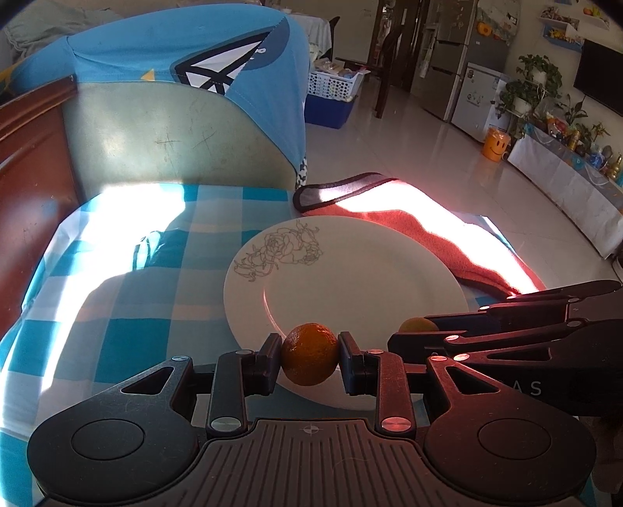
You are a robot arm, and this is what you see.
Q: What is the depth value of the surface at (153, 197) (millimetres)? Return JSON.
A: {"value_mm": 312}
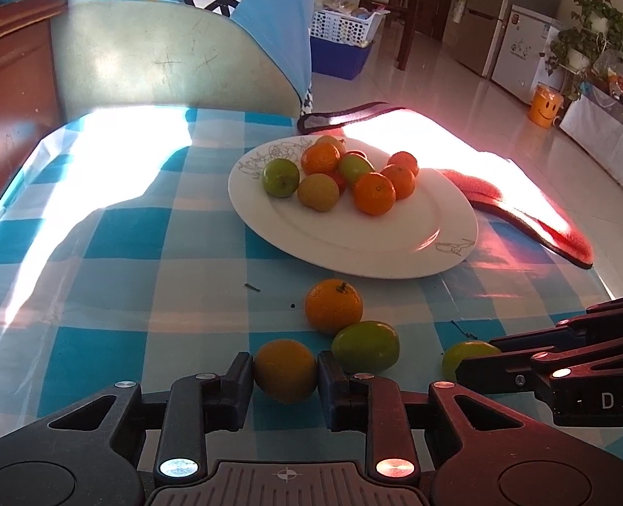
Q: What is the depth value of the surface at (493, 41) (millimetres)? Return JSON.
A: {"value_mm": 2359}
